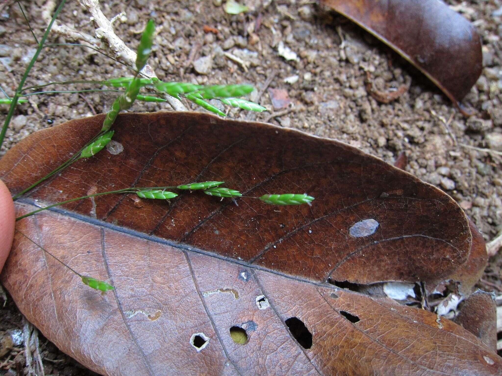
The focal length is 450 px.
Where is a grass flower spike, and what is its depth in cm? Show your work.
Pixel: (286, 199)
Endpoints: (259, 198), (313, 199)
Size in the image = sqrt((313 - 259)**2 + (199 - 198)**2) = 54 px
Actual size ~ 1.3 cm
Depth = focal length * actual size / size in the image = 450 * 1.3 / 54 = 10.8 cm
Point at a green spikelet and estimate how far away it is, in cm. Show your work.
Pixel: (223, 91)
Endpoints: (191, 94), (254, 88)
Size in the image = sqrt((254 - 191)**2 + (94 - 88)**2) = 63 px
Actual size ~ 1.4 cm
Depth = focal length * actual size / size in the image = 450 * 1.4 / 63 = 10.0 cm
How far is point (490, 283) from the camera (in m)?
0.148
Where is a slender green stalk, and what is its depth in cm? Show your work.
Pixel: (95, 194)
Endpoints: (15, 218), (175, 185)
Size in the image = sqrt((175 - 15)**2 + (218 - 185)**2) = 163 px
Actual size ~ 4.3 cm
Depth = focal length * actual size / size in the image = 450 * 4.3 / 163 = 11.9 cm
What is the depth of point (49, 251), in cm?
11.6
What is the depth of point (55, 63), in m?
0.144
